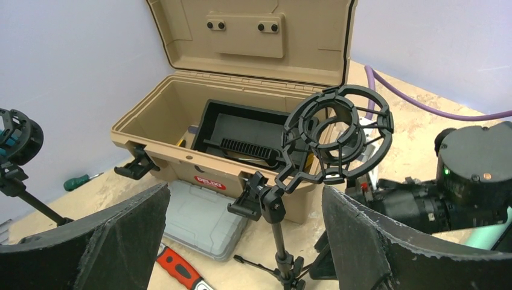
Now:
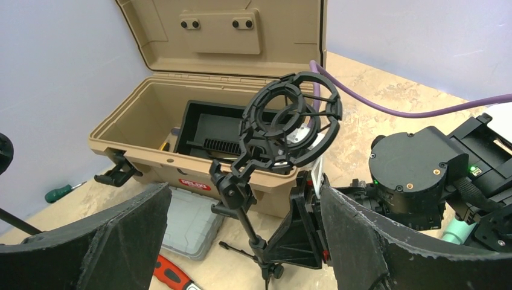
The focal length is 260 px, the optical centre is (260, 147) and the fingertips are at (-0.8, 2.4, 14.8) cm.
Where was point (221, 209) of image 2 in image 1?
[237, 209]
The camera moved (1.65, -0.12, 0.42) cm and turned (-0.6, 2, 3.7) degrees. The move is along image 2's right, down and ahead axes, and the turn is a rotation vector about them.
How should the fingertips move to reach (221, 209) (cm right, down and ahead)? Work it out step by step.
In image 1: (237, 209)
Lens distortion: small
Corrected for the turn = (237, 209) rotated by (0.6, -2, -3.7) degrees = (232, 208)
Shift in x = 232 − 221 = 11 px
Pixels from centre = 232 − 260 = -28 px
Depth = (focal length × move right − pixels from centre × move ahead) ÷ shift = (260 × 1.65 − (-28) × 0.42) ÷ 11 = (429 − (-11.76)) ÷ 11 = 440.76 ÷ 11 = 40.1 cm
Right of the camera = (x − centre x) × depth ÷ focal length = (221 − 260) × 40.1 ÷ 260 = -6.0 cm
Down from the camera = (y − centre y) × depth ÷ focal length = (209 − 147) × 40.1 ÷ 260 = 9.6 cm
From the fingertips = (right, down, depth) − fingertips = (-6.0, 9.6, 40.1) − (-0.8, 2.4, 14.8) = (-5.2, 7.2, 25.3) cm
Is that point where the fingertips would close? no
